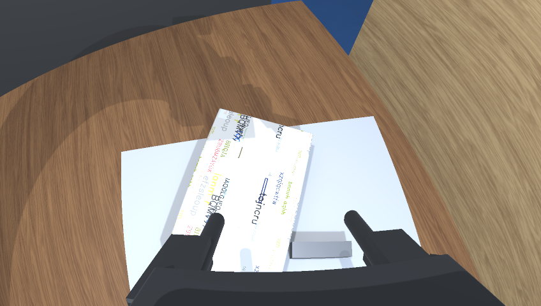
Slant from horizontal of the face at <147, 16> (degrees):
90
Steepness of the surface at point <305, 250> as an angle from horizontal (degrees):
0
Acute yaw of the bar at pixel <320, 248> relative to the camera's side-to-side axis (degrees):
1
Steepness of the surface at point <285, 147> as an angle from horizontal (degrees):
0
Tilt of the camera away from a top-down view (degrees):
26
